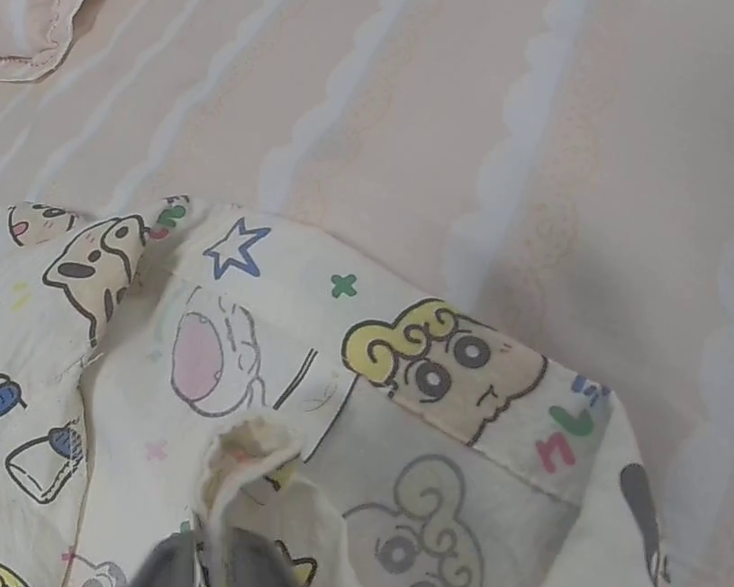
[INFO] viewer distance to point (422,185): 16cm
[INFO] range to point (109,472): 13cm
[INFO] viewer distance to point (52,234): 16cm
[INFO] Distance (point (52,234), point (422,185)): 15cm
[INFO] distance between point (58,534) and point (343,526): 10cm
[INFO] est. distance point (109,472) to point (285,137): 14cm
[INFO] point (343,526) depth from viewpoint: 11cm
